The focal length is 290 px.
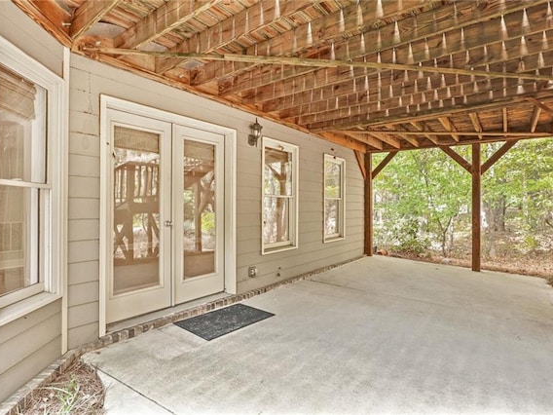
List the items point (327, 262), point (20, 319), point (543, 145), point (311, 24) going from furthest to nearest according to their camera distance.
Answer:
point (543, 145)
point (327, 262)
point (311, 24)
point (20, 319)

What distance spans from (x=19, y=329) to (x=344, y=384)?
2.18 metres

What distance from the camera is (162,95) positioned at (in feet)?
10.4

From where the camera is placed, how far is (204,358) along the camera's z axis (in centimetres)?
242

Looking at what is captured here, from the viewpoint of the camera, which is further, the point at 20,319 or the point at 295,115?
the point at 295,115

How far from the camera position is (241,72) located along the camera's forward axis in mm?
3312

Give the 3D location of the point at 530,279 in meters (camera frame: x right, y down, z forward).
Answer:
(4.59, 1.30, 5.08)

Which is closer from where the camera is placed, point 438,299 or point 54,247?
point 54,247

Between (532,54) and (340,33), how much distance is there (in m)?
1.71

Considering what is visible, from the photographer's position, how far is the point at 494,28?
221 centimetres

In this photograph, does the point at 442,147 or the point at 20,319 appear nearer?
the point at 20,319

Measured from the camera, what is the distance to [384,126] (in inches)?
206

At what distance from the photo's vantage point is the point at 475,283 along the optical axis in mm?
4794

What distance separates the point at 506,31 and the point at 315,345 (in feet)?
9.88

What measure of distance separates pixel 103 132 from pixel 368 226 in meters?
6.19

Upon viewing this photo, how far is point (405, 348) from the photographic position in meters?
2.58

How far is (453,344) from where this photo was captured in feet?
8.63

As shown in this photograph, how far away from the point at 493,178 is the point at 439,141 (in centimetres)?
254

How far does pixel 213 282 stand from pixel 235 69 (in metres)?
2.54

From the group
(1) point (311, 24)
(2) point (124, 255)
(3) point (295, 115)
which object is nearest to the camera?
(1) point (311, 24)

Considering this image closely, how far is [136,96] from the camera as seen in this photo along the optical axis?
2952 millimetres

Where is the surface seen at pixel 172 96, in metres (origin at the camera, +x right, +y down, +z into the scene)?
(-1.14, -1.22, 3.26)

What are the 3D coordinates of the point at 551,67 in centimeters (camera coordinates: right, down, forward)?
(291, -148, 296)
